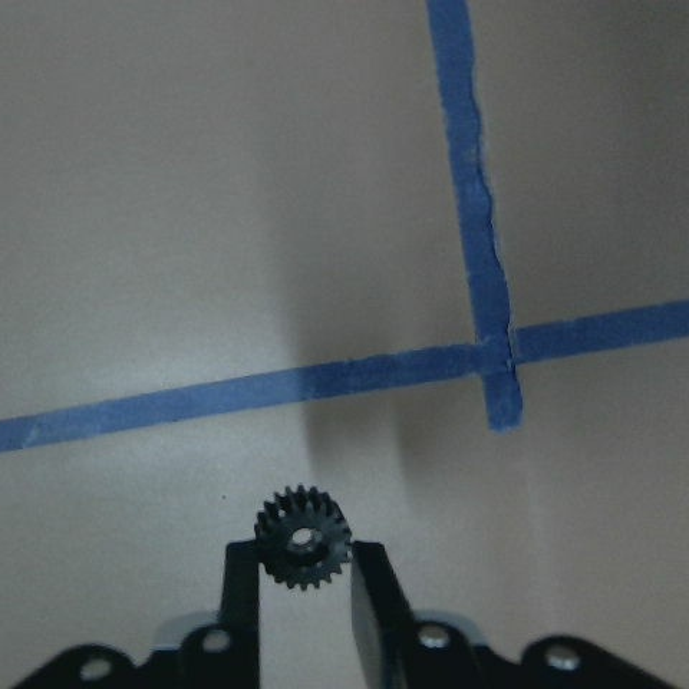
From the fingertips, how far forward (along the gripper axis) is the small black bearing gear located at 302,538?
Roughly 0.4in ahead of the tips.
